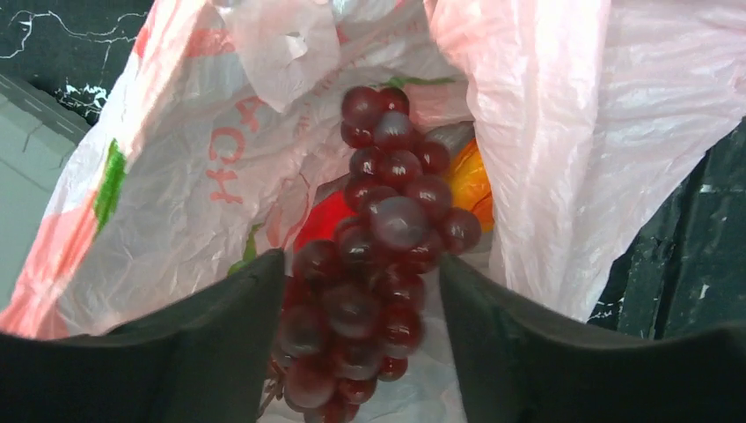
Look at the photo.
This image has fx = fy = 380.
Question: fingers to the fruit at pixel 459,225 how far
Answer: Around 0.041 m, I'd say.

